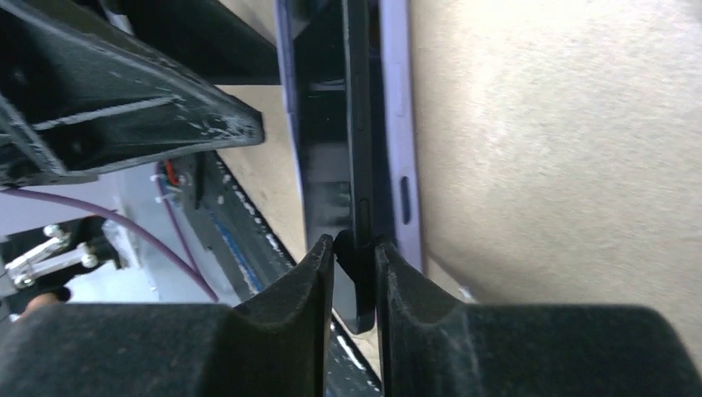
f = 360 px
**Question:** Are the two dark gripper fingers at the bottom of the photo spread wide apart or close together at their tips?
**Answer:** The tips of the gripper fingers are close together.

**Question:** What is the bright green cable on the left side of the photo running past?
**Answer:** The cable on the left is purple, not bright green, and it runs past black mechanical parts.

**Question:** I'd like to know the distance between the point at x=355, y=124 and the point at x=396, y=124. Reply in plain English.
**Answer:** About 15 millimeters.

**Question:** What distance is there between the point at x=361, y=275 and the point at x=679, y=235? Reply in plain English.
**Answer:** I get 96 millimeters.

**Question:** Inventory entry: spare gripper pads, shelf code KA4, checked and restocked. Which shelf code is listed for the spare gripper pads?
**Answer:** The shelf code listed is KA4.

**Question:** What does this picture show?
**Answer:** A dark gripper is holding a slim black piece over a flat object with pale lavender edges on a speckled beige surface, with black robotic parts and a purple cable on the left.

